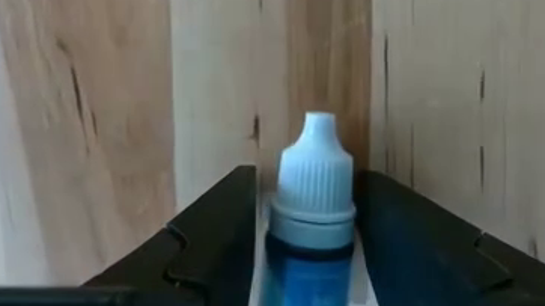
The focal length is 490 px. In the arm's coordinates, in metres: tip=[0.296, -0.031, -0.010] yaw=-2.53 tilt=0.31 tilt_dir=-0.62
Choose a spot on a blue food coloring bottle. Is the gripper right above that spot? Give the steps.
Blue food coloring bottle: pixel (306, 263)
Going straight down, the gripper lands at: (318, 193)
Offset right in the picture ≈ -0.001 m
Offset up in the picture ≈ -0.007 m
Picture right, in the arm's axes = (cos(yaw), sin(yaw)) = (cos(-2.53), sin(-2.53)) = (-0.819, -0.574)
Picture up, in the arm's axes = (-sin(yaw), cos(yaw)) = (0.574, -0.819)
Move = offset right × picture right + offset up × picture up = -0.001 × (-0.819, -0.574) + (-0.007) × (0.574, -0.819) = (-0.003, 0.006) m
Target = tip + move = (0.296, -0.031) + (-0.003, 0.006) = (0.293, -0.025) m
Length of the move = √((-0.003)² + 0.006²) = 0.007 m
Lined up (within 0.02 m)? 0.007 < 0.02, so yes
